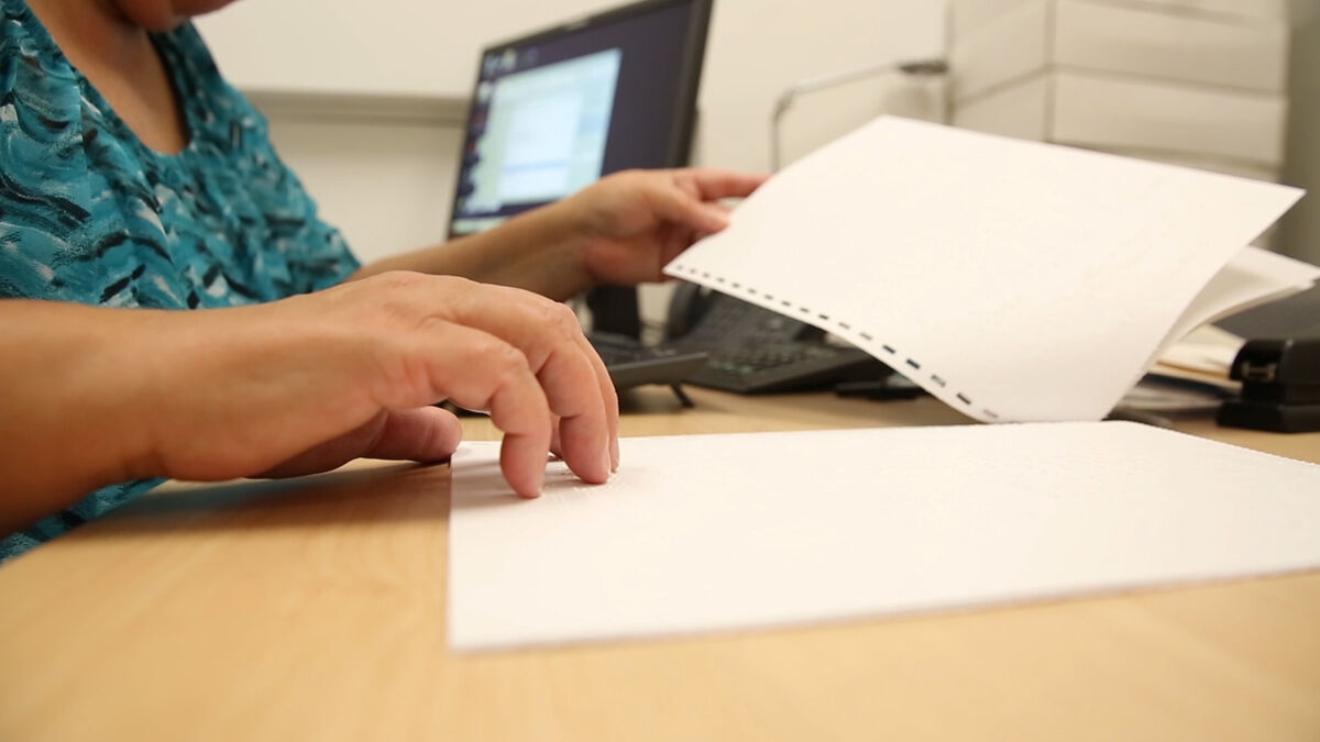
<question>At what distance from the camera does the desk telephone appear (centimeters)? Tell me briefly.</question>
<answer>The desk telephone sits about 65.6 cm away.</answer>
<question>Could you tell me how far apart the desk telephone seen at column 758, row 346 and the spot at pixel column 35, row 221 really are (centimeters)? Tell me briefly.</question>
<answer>About 40.9 cm.</answer>
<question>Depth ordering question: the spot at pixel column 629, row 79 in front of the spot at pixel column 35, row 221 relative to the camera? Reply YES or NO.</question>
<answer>NO</answer>
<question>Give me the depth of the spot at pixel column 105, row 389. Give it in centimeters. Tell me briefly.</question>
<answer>Estimated at 29.7 cm.</answer>
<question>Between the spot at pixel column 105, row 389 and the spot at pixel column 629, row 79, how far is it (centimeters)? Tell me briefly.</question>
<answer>Just about 54.1 cm.</answer>
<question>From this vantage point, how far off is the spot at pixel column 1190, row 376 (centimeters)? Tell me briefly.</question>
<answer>Depth: 52.3 cm.</answer>
